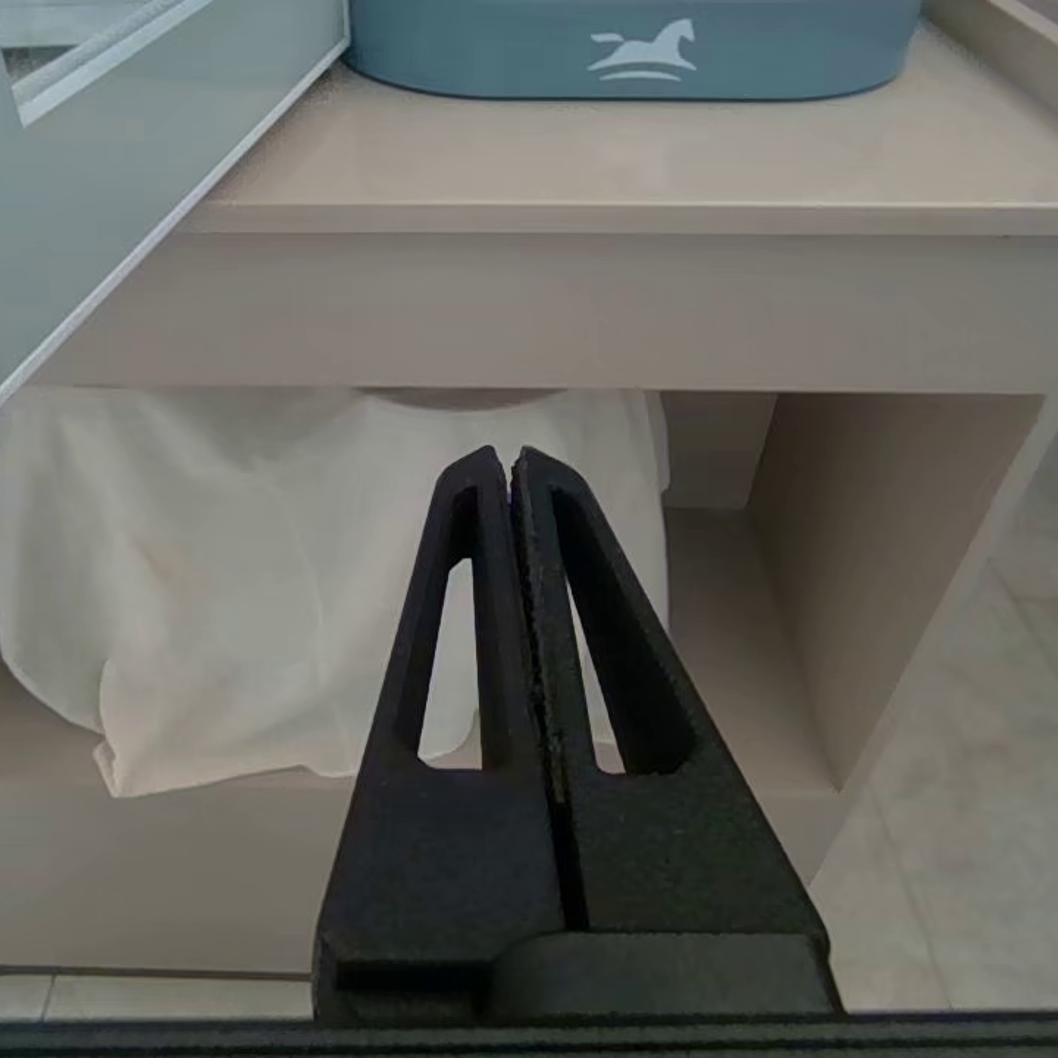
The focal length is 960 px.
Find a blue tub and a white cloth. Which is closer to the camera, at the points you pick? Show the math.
Blue tub: at (488, 49), depth ≈ 50.0 cm
White cloth: at (200, 516), depth ≈ 68.7 cm
Compare the depths: 50.0 < 68.7
Answer: blue tub
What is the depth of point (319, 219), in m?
0.43
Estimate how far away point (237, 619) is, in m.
0.73
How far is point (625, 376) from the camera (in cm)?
48.6
